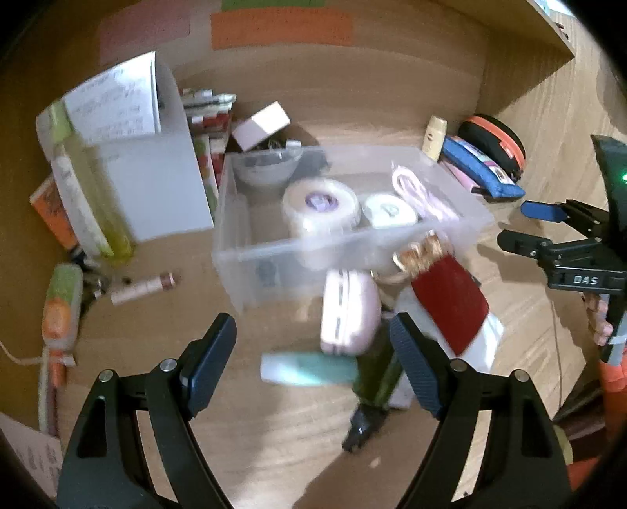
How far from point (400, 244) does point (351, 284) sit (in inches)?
2.45

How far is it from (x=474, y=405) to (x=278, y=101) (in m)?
0.39

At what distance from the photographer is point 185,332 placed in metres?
0.18

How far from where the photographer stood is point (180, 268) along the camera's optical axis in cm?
23.4

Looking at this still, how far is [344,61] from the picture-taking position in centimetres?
28.1

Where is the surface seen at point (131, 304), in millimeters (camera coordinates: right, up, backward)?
(-192, -52, -196)

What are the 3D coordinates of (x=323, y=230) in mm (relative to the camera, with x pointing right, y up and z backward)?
(7, 18, -182)

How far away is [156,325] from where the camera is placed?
0.18m

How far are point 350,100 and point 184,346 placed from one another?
0.41 metres

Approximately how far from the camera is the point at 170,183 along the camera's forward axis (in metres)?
0.22

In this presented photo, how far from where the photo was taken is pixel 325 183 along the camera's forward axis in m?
0.22

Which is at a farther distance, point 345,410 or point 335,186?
point 335,186

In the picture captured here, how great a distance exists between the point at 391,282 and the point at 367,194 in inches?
7.70

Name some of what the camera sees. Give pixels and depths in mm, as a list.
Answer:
- smaller white roll (388, 212): 252 mm
- pink case (349, 309): 143 mm
- red packet (451, 298): 155 mm
- lip balm tube (141, 288): 199 mm
- large tape roll (320, 208): 196 mm
- teal tube (310, 368): 158 mm

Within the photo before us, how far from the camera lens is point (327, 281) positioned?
0.16 metres

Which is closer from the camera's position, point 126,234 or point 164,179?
point 164,179

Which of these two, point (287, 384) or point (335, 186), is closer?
point (287, 384)

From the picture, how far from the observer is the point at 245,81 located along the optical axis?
26.9 cm
